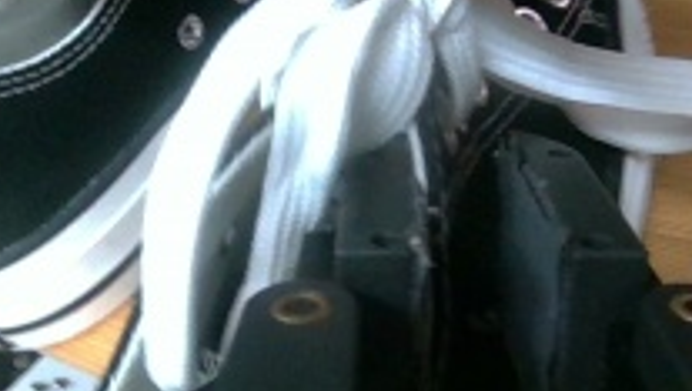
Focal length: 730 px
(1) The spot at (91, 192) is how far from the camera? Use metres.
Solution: Maybe 0.171 metres.
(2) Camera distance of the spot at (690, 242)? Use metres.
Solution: The camera is 0.164 metres from the spot at (690, 242).
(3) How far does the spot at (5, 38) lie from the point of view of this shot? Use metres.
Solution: It's about 0.194 metres away.
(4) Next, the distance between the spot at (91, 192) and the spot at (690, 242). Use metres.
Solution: The distance is about 0.139 metres.
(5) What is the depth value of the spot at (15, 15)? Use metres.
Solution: Looks like 0.196 metres.
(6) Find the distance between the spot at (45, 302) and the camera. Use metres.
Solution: The depth is 0.170 metres.
